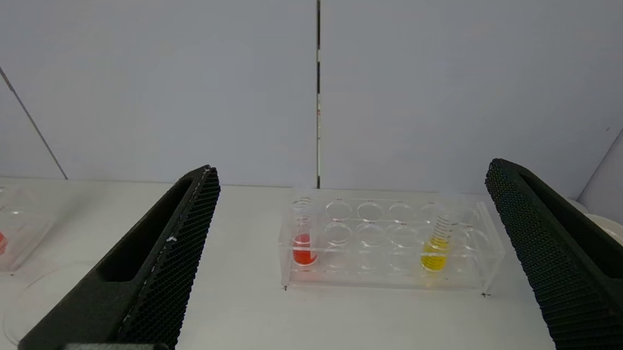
- range to the spot at (572, 221): 3.5 inches
- range to the spot at (111, 48): 17.0 inches
- range to the spot at (38, 30): 16.7 inches
